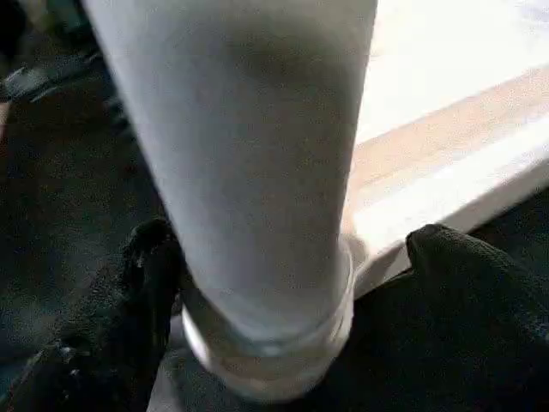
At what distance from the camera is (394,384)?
126mm

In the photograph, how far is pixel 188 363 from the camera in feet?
0.425

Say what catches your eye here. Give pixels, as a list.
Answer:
- leg (250, 154)

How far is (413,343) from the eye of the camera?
134 mm

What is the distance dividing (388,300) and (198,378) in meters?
0.083

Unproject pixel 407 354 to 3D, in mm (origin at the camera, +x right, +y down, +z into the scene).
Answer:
(52, 58, 132)

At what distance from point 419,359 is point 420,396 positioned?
0.044 ft

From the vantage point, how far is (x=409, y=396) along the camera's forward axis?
12.3 cm

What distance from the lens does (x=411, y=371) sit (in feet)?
0.421

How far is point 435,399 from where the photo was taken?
12.1 cm

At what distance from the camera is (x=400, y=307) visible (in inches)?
5.65

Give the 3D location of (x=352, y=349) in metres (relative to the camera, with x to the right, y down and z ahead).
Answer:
(0.031, 0.056, 0.134)

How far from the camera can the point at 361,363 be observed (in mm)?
131
